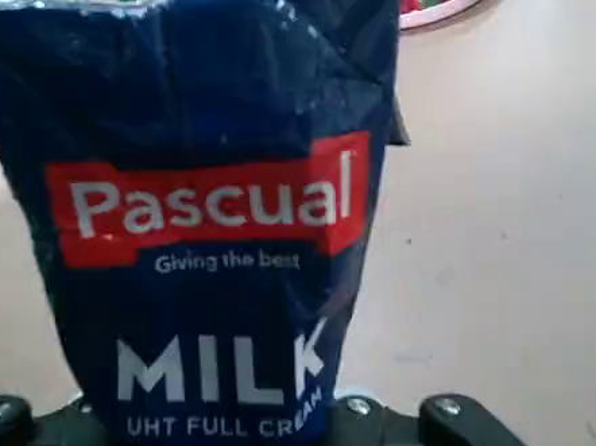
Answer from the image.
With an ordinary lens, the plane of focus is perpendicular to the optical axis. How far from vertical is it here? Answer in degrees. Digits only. 38
